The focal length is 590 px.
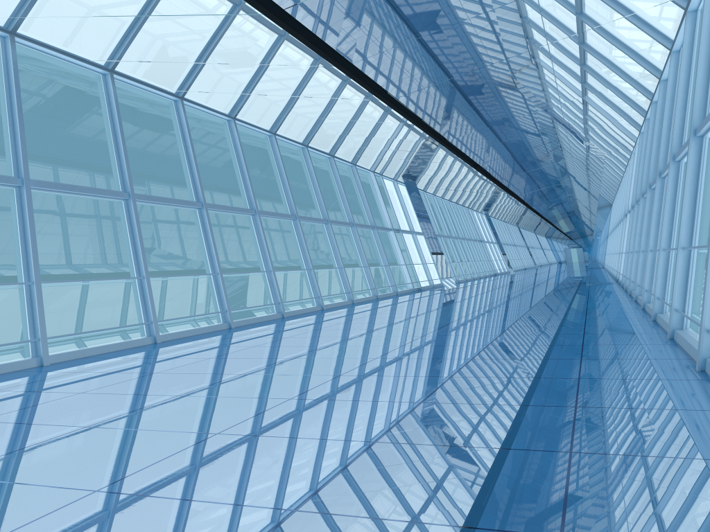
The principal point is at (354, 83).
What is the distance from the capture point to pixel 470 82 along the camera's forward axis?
9.91 m

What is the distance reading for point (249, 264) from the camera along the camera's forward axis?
37196 millimetres

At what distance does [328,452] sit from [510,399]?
1.56 m

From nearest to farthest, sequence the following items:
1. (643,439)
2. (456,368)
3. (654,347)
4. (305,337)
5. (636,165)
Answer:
(643,439) → (456,368) → (654,347) → (305,337) → (636,165)

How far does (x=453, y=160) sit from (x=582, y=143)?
14.0 ft

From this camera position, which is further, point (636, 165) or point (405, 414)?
point (636, 165)

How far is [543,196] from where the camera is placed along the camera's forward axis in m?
28.2

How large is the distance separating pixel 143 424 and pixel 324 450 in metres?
1.48

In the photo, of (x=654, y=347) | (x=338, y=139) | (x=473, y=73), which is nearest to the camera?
(x=654, y=347)

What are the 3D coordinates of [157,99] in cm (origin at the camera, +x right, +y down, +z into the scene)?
(-1605, 132, 4776)

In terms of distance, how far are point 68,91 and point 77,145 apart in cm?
512

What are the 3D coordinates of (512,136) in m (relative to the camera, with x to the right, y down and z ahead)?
(3.88, 1.32, 14.49)

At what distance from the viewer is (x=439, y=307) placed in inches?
507

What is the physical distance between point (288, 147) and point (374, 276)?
1076 cm

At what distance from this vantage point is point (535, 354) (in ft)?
19.2

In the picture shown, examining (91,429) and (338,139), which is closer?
(91,429)

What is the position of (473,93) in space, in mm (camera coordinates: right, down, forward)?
(2117, 190, 10514)

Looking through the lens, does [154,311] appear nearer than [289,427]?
No

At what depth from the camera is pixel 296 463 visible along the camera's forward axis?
2905mm

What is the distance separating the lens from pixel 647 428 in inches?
125

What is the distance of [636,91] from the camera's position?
13.2m

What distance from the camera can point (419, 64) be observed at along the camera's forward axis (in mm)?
8569

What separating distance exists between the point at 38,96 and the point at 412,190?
133 ft
